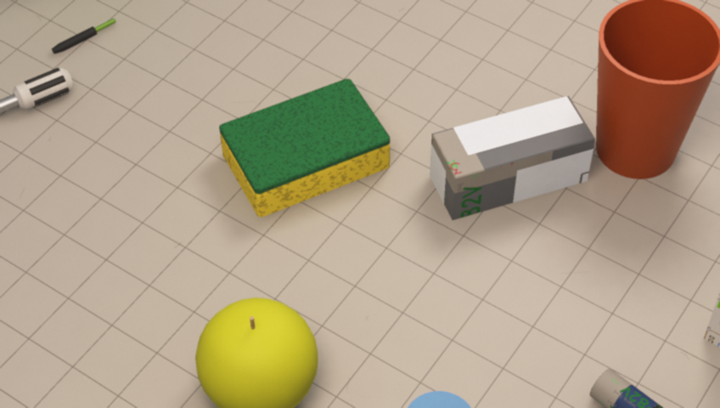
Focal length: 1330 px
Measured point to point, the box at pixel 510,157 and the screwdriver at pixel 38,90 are 13.6 in apart.
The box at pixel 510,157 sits 34.6 in from the camera.
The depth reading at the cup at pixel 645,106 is 33.7 in.
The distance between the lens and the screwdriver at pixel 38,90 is 37.8 in.
